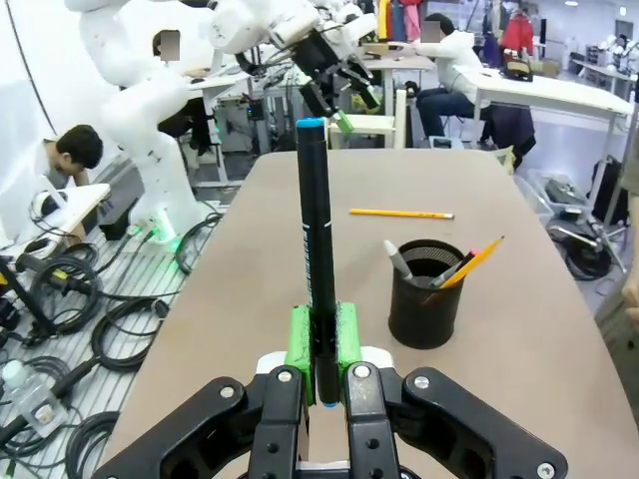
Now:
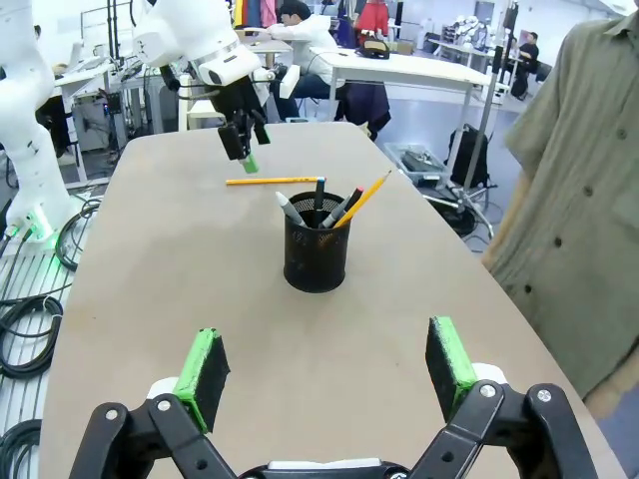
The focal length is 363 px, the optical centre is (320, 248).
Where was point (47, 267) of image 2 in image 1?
[164, 270]
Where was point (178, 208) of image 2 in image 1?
[296, 233]
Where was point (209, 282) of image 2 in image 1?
hidden
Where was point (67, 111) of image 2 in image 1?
[208, 113]
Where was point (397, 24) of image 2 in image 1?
[542, 42]
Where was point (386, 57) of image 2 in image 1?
[530, 79]
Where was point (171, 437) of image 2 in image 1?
on the gripper
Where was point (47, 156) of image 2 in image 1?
[171, 165]
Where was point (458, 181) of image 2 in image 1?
[599, 216]
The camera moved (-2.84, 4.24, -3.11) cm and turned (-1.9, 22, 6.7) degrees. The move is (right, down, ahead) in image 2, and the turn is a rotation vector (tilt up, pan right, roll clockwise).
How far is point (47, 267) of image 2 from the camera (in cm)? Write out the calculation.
Same point in image 1: (164, 270)
Lens distortion: too large to triangulate
Depth by eye ≈ 61.1 cm
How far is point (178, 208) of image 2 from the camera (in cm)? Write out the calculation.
Same point in image 1: (296, 233)
Lens distortion: too large to triangulate
Depth by eye ≈ 57.0 cm
